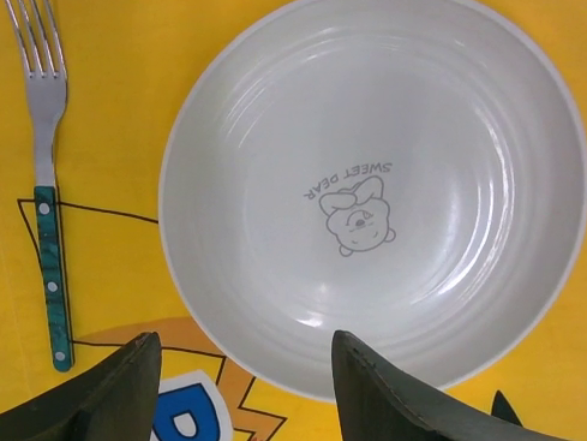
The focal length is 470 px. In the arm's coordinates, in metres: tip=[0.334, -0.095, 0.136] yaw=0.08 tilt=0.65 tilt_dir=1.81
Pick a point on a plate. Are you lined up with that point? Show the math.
Plate: at (375, 174)
Where the gripper would land, going straight down: (271, 270)
Error right in the image ≈ 0.052 m
Error up in the image ≈ 0.051 m
Image right, in the arm's axes = (cos(yaw), sin(yaw)) = (cos(0.08), sin(0.08)) = (0.997, 0.080)
Image up, in the arm's axes = (-sin(yaw), cos(yaw)) = (-0.080, 0.997)
Move = error right · image right + error up · image up = 0.052 · (0.997, 0.080) + 0.051 · (-0.080, 0.997) = (0.048, 0.055) m
New position = tip + move = (0.334, -0.095) + (0.048, 0.055) = (0.382, -0.040) m
Length of the move = √(0.048² + 0.055²) = 0.073 m
Lined up (within 0.02 m)? 0.073 ≥ 0.02, so no
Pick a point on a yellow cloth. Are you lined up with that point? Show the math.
Yellow cloth: at (137, 48)
Where the gripper would land, going straight down: (271, 270)
Error right in the image ≈ -0.069 m
Error up in the image ≈ 0.115 m
Image right, in the arm's axes = (cos(yaw), sin(yaw)) = (cos(0.08), sin(0.08)) = (0.997, 0.080)
Image up, in the arm's axes = (-sin(yaw), cos(yaw)) = (-0.080, 0.997)
Move = error right · image right + error up · image up = -0.069 · (0.997, 0.080) + 0.115 · (-0.080, 0.997) = (-0.078, 0.109) m
New position = tip + move = (0.334, -0.095) + (-0.078, 0.109) = (0.256, 0.014) m
Length of the move = √((-0.078)² + 0.109²) = 0.134 m
Lined up (within 0.02 m)? 0.134 ≥ 0.02, so no
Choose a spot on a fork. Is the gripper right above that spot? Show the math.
Fork: at (45, 72)
Where the gripper would land, going straight down: (271, 270)
Error right in the image ≈ -0.122 m
Error up in the image ≈ 0.105 m
Image right, in the arm's axes = (cos(yaw), sin(yaw)) = (cos(0.08), sin(0.08)) = (0.997, 0.080)
Image up, in the arm's axes = (-sin(yaw), cos(yaw)) = (-0.080, 0.997)
Move = error right · image right + error up · image up = -0.122 · (0.997, 0.080) + 0.105 · (-0.080, 0.997) = (-0.130, 0.095) m
New position = tip + move = (0.334, -0.095) + (-0.130, 0.095) = (0.204, 0.000) m
Length of the move = √((-0.130)² + 0.095²) = 0.161 m
Lined up (within 0.02 m)? 0.161 ≥ 0.02, so no
